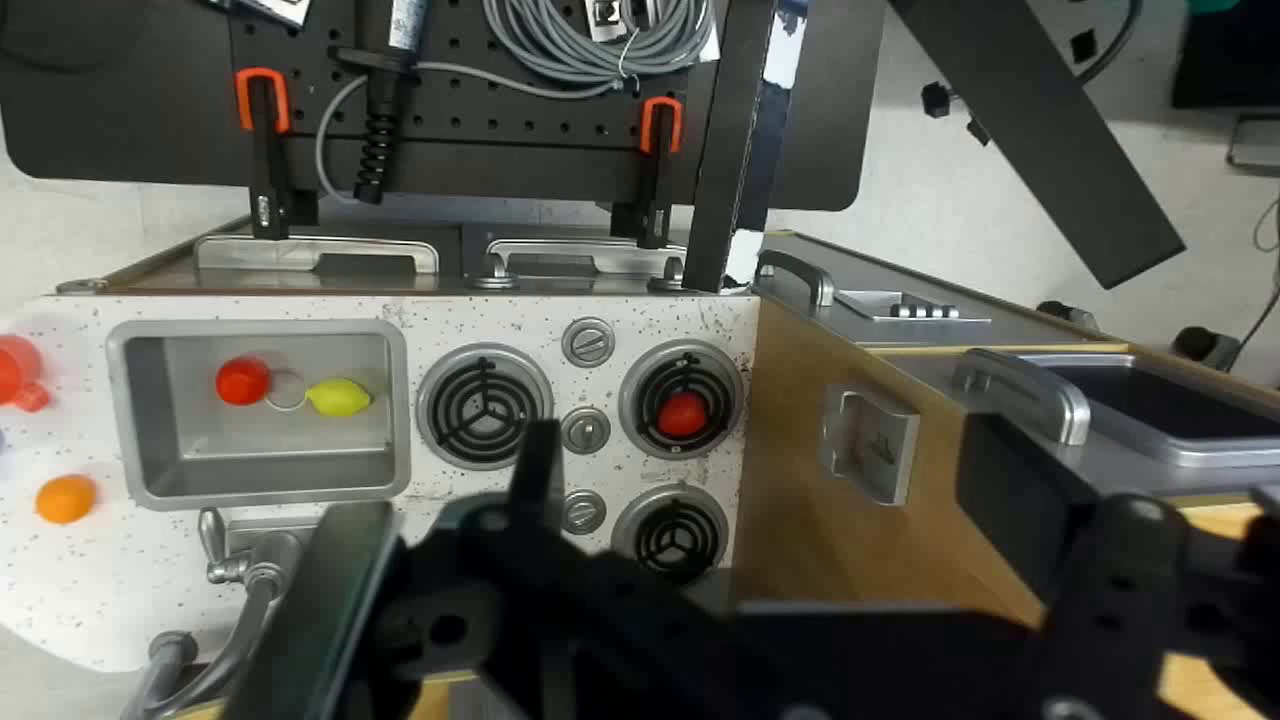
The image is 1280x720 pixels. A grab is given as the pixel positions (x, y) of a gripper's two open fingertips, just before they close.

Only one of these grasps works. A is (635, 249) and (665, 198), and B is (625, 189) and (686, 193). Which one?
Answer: B

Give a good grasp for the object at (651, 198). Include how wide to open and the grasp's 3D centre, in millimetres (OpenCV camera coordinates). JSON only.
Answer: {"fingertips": [[630, 172], [682, 176]], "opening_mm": 40, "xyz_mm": [14, -137, 541]}

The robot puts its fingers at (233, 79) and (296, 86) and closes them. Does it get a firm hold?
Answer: No

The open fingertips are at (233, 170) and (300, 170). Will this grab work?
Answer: Yes

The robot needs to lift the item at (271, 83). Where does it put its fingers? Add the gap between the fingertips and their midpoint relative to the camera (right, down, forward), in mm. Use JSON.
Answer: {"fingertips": [[238, 153], [300, 157]], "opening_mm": 37, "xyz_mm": [-243, -135, 484]}

